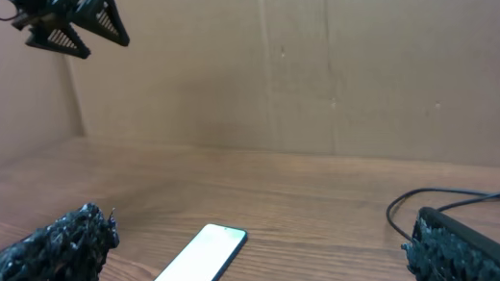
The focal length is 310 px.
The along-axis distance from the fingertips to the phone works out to 0.209 metres.
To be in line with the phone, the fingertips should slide 0.085 metres to the left.
